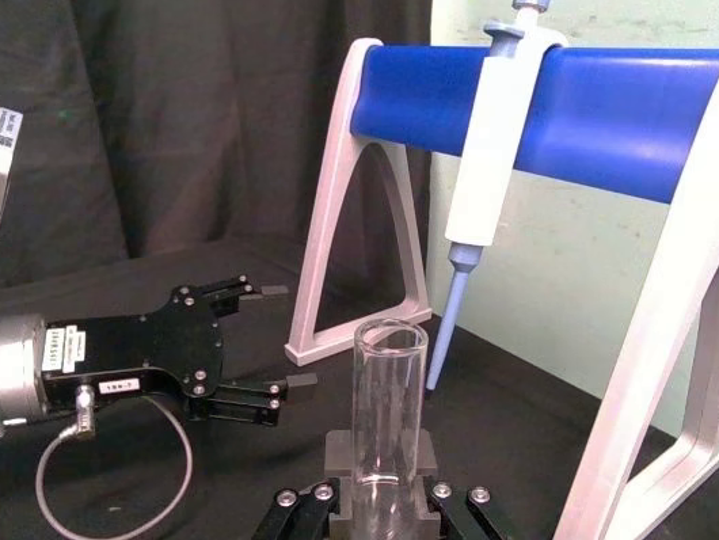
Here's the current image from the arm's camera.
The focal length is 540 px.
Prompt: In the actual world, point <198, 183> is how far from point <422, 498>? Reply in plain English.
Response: The distance separating point <198, 183> and point <422, 498> is roughly 65.8 centimeters.

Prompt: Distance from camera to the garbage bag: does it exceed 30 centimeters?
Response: The camera can't see the garbage bag from here.

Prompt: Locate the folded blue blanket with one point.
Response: This photo doesn't show any folded blue blanket.

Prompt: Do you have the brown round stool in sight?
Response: no

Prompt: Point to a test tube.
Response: <388, 409>

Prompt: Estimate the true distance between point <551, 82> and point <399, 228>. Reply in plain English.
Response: distance from point <551, 82> to point <399, 228> is roughly 25.0 centimeters

